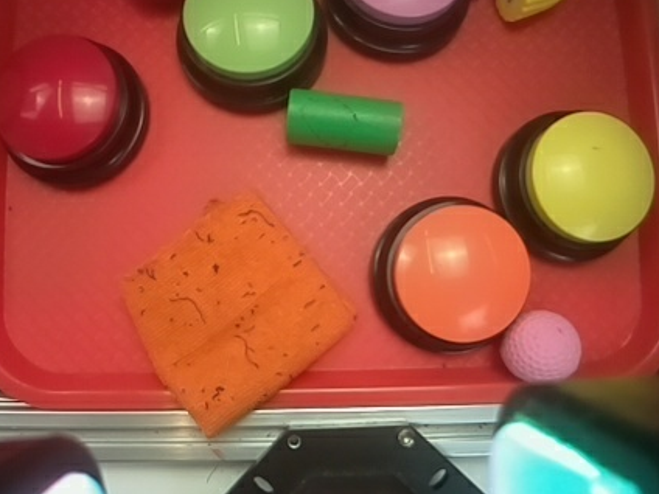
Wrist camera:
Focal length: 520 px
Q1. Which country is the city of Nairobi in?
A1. Kenya

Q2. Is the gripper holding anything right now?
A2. No, the gripper doesn't appear to be holding anything.

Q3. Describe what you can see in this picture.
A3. Several round push buttons with black bases and colorful tops are spread out, along with a green cylinder and a pink dimpled ball. There is also a folded orange cloth with dark bits scattered on it, and part of a yellow object shows at the top edge. Parts of a dark gripper are visible along the bottom.

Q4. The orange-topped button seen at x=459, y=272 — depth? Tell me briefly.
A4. Approximately 0.273 m.

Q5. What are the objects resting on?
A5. A red plastic tray

